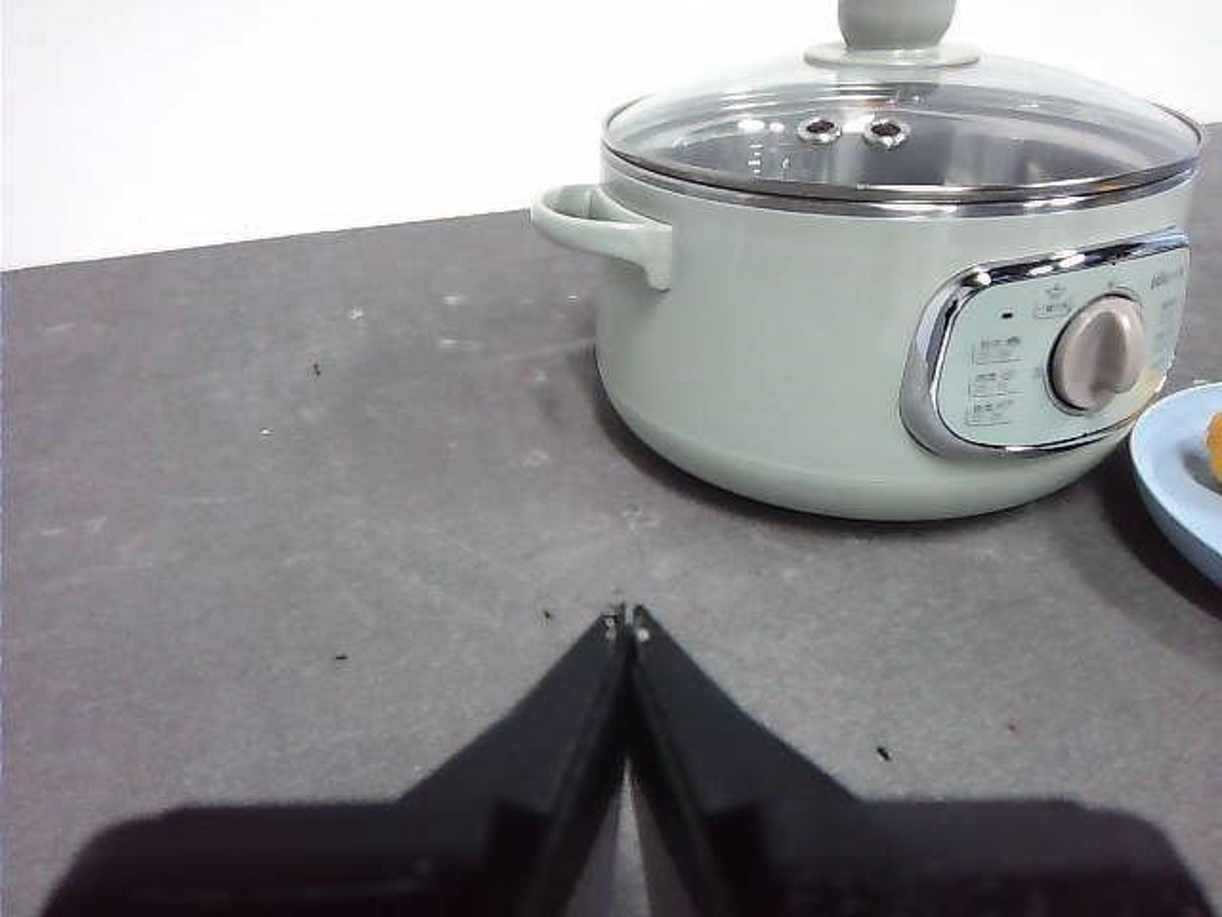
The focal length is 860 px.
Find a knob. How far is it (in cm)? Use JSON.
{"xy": [1096, 363], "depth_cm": 29.2}
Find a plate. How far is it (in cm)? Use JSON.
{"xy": [1180, 495], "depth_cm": 35.8}
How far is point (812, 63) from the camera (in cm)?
35.6
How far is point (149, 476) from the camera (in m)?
0.406
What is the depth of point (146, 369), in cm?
50.6
